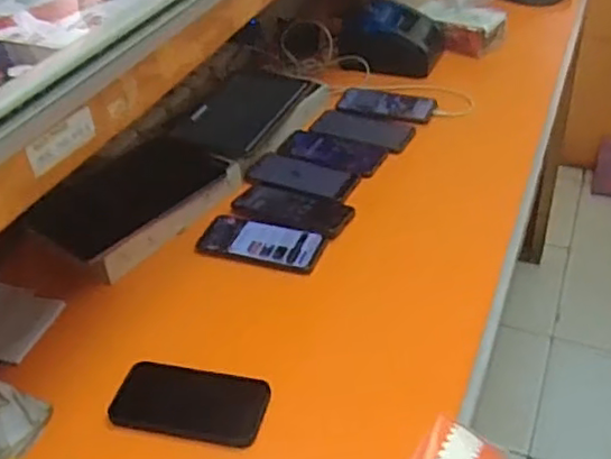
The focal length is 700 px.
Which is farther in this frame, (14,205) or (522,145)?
(522,145)

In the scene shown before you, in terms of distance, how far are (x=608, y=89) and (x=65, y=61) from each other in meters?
2.108

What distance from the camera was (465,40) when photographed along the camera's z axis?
1386 mm

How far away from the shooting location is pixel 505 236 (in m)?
0.928

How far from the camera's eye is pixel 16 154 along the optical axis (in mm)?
549

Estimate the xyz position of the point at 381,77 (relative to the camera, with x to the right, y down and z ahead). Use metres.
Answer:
(0.148, -0.294, 1.349)

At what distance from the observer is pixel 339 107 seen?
127.6cm

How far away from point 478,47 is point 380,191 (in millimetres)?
515

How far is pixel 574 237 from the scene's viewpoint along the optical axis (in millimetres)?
2295

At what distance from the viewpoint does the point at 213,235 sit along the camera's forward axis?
100.1cm

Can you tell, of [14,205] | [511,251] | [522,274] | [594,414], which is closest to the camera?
[14,205]

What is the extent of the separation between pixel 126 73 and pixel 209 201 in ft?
1.339

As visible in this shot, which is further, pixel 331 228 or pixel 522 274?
pixel 522 274

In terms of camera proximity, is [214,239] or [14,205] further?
[214,239]

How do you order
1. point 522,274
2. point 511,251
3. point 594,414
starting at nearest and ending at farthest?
point 511,251 → point 594,414 → point 522,274

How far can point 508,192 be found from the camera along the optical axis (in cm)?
100.3

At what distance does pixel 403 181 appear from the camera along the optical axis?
1.062 meters

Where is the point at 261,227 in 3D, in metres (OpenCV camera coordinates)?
(-0.063, -0.003, 1.006)

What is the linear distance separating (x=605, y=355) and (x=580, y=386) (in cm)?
11.6

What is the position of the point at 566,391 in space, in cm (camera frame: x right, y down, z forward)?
(73.5, 45.4, 194.7)

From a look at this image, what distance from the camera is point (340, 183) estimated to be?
1.080 metres

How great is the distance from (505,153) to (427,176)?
135mm

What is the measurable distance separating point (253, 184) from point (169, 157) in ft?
0.731
